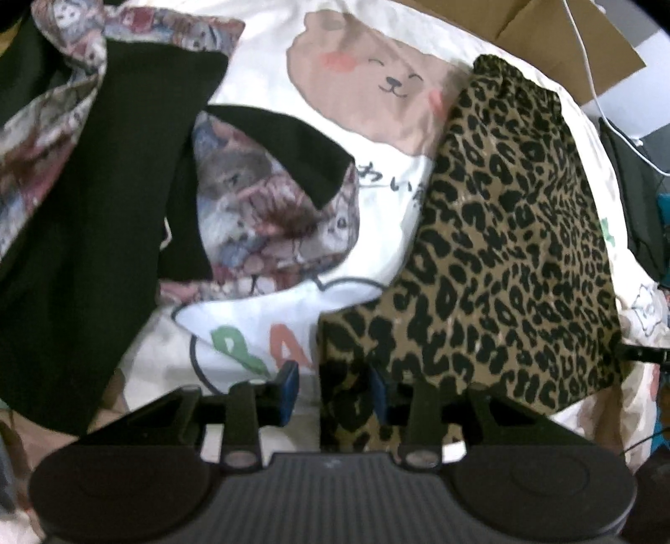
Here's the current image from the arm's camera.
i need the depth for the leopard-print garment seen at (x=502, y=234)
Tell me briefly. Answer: 22.9 cm from the camera.
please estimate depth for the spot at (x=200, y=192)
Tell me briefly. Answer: 13.7 cm or so.
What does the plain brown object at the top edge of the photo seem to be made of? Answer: It seems to be made of cardboard.
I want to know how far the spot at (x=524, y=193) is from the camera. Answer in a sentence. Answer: I'd estimate 23.7 cm.
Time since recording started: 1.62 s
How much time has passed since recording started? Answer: 1.62 s
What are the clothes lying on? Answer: A white sheet with cartoon prints
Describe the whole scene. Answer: A black two-fingered gripper is held over clothes spread on a white cloth with cartoon bear pictures. A leopard-print garment lies on the right, and a black garment with patterned fabric parts lies on the left. Some cardboard and a white cable are visible near the top right.
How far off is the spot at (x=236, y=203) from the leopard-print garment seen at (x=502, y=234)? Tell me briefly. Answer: Roughly 21.1 cm in a straight line.
